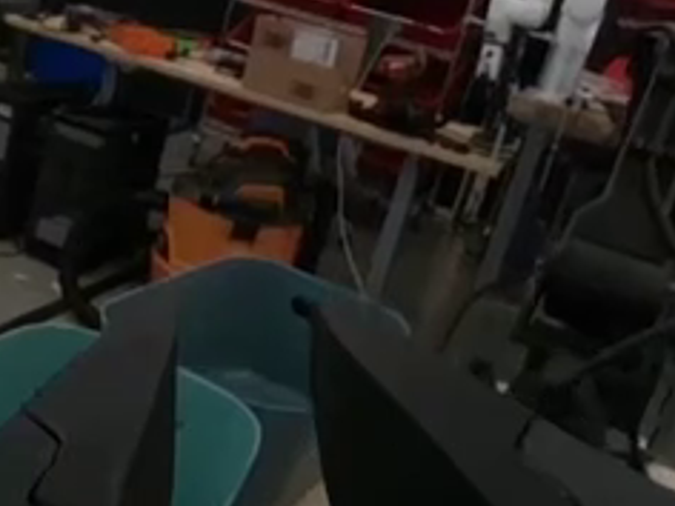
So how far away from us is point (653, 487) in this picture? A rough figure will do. 0.07 meters
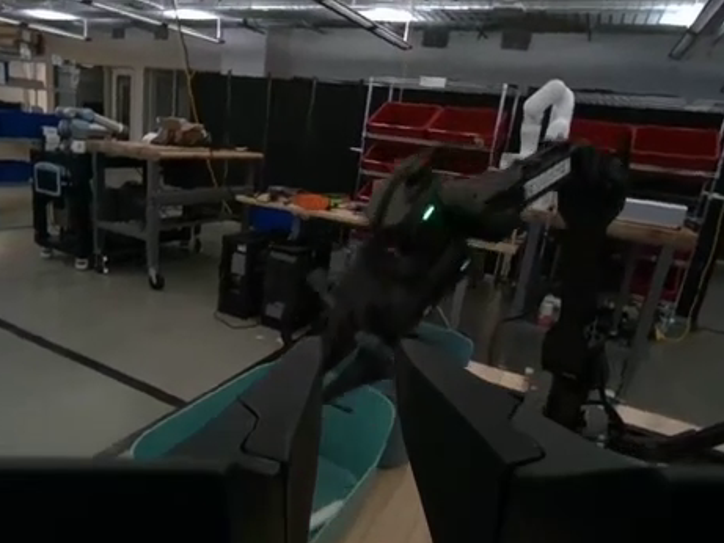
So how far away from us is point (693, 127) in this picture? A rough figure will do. 4.11 meters
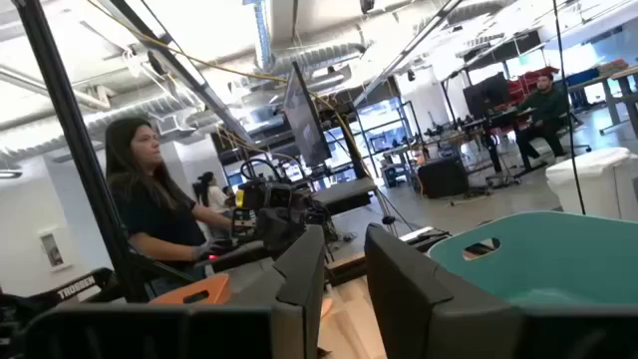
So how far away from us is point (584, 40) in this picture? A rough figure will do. 4.64 meters
